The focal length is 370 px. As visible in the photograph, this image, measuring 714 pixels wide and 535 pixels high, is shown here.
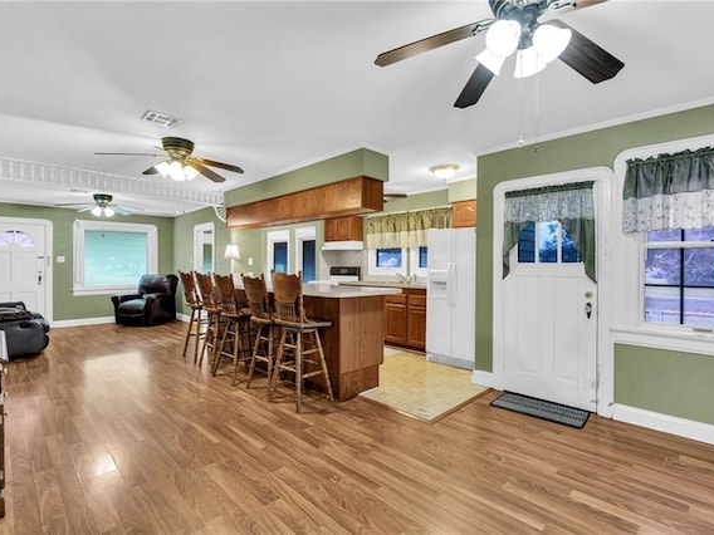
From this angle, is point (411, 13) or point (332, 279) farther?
point (332, 279)

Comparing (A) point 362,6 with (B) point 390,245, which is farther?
(B) point 390,245

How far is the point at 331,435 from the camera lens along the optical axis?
274 centimetres

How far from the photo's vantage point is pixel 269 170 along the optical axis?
4892mm

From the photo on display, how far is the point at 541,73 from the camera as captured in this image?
7.81ft

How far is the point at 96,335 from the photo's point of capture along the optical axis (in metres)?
6.58

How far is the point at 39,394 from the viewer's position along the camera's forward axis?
3.60 metres

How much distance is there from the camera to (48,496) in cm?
204

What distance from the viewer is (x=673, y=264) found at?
286 centimetres

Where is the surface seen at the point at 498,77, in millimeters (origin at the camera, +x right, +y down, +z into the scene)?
(929, -1249, 2424)

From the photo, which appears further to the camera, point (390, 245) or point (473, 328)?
point (390, 245)

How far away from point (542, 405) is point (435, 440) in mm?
1275

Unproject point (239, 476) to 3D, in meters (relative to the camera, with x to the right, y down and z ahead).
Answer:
(-0.69, 1.24, 2.22)

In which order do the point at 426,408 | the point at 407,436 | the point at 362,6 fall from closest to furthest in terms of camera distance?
1. the point at 362,6
2. the point at 407,436
3. the point at 426,408

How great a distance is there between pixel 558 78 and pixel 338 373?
112 inches

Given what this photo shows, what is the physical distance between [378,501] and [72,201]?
770 cm

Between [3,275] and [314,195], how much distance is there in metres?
6.51

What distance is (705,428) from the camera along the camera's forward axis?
2.63 m

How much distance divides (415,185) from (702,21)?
3896 mm

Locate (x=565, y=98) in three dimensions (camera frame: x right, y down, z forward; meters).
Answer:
(1.53, -1.24, 2.70)

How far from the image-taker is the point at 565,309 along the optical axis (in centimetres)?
330

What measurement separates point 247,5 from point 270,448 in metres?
2.59

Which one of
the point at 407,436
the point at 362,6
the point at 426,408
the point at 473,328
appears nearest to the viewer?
the point at 362,6
